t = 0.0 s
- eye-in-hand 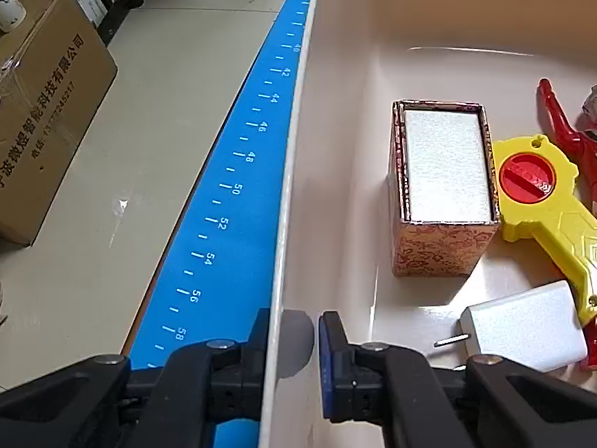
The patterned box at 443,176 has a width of four centimetres.
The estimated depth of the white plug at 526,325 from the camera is nineteen centimetres.
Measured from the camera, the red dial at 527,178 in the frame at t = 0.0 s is twenty-one centimetres away.
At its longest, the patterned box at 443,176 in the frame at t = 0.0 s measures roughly seven centimetres.
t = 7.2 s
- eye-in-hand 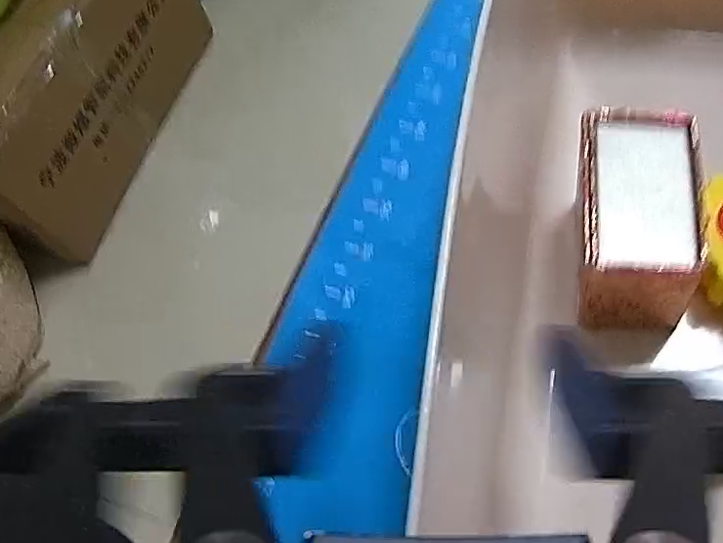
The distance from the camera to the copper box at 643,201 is twenty-two centimetres.
